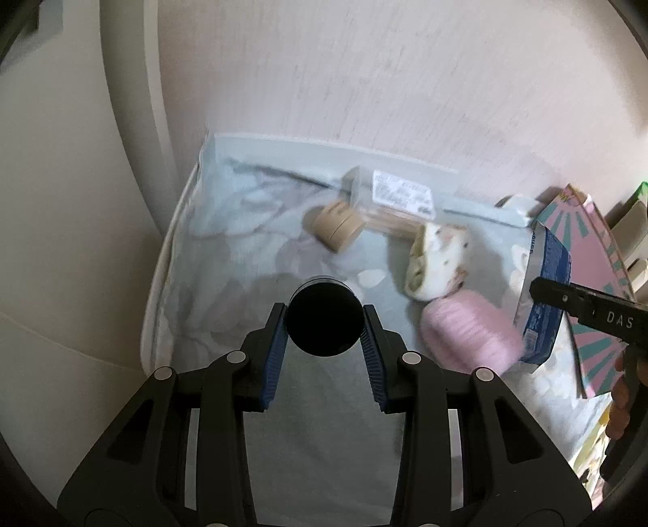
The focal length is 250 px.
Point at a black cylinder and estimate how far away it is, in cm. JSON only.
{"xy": [323, 320], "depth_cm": 11.2}
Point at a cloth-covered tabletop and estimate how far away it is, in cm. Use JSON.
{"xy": [227, 259], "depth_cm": 20.0}
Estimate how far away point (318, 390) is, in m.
0.163
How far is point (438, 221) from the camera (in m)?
0.256
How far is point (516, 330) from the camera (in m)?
0.151
